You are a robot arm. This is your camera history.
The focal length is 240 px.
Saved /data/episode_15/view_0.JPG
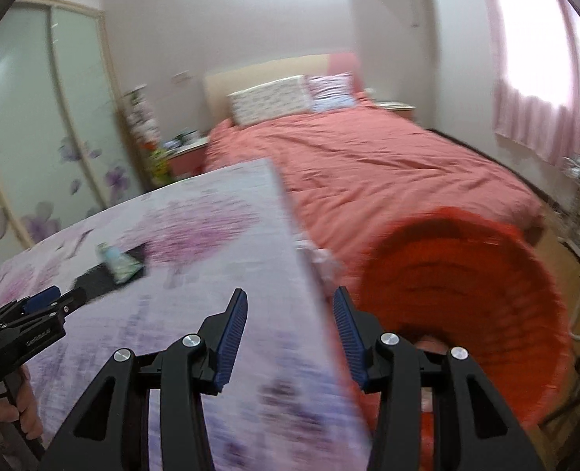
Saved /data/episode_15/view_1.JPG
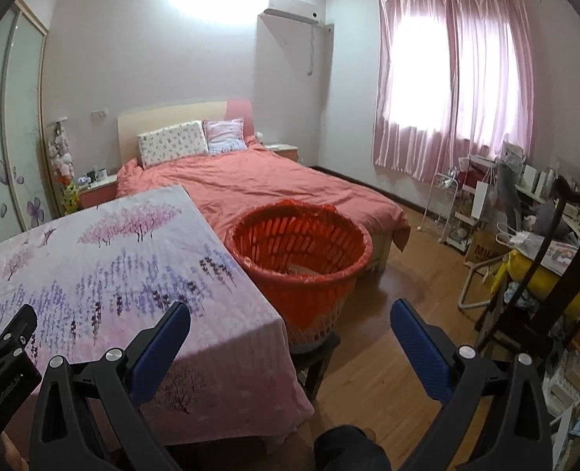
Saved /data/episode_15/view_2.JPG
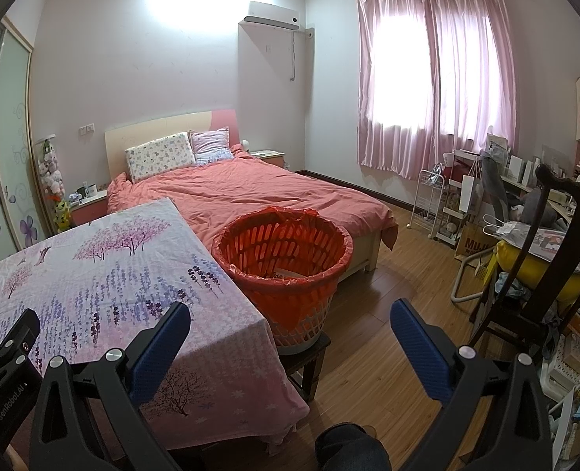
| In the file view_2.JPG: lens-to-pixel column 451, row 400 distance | 4.3 cm |
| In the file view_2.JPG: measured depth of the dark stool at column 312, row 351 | 53.1 cm |
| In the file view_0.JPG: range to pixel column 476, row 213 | 60.6 cm |
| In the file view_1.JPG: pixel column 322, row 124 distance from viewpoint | 310.8 cm |
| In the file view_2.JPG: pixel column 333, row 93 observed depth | 264.1 cm |
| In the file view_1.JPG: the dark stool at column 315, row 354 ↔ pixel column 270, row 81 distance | 287.6 cm |
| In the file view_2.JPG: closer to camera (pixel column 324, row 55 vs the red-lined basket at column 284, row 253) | the red-lined basket at column 284, row 253 |
